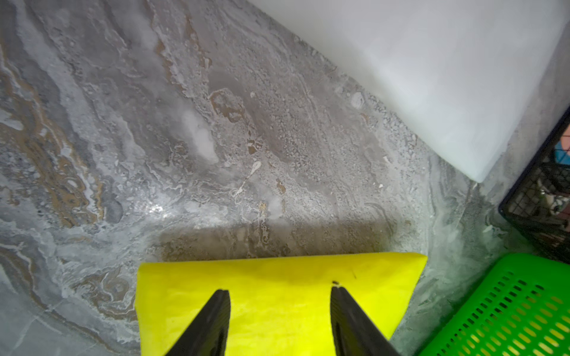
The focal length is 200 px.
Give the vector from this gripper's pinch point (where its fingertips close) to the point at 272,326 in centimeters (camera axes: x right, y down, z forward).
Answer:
(-0.6, 4.1, 3.8)

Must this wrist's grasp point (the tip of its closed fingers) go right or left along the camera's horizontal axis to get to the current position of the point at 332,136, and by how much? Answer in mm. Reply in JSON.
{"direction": "right", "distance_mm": 37}

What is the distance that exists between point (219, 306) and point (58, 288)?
13.2cm

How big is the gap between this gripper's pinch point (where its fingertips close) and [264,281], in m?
0.04

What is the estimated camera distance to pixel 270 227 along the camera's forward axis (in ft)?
0.51

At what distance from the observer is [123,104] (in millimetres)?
113

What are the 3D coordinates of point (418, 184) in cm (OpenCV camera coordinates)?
(12.2, 0.5, 17.8)

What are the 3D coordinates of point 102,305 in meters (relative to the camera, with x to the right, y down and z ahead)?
(-0.125, 0.083, 0.139)

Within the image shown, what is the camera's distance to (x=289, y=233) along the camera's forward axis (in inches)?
6.25

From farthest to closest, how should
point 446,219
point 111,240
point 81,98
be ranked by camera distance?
point 446,219 > point 111,240 > point 81,98

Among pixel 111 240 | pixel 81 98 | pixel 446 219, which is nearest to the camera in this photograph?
pixel 81 98

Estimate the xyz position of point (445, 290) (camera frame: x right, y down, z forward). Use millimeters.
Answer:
(187, 119, 227)

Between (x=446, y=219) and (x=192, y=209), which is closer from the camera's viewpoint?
(x=192, y=209)

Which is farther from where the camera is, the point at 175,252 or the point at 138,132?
the point at 175,252

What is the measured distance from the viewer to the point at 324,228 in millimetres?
166

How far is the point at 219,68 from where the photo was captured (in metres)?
0.12

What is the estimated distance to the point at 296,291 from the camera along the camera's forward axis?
0.433 feet

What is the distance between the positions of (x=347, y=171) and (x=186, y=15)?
13.8 cm

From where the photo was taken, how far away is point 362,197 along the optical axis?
0.17 meters

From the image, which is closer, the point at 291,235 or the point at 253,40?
the point at 253,40

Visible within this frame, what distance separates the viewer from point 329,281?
0.14 m

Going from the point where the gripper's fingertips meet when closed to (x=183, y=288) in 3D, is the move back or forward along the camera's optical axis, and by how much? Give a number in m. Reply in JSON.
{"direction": "forward", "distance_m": 0.022}

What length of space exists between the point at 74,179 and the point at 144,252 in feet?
0.19

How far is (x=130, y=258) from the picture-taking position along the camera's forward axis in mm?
135

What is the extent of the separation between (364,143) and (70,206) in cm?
19.8

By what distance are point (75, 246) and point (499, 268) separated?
0.40m

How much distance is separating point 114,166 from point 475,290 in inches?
14.70
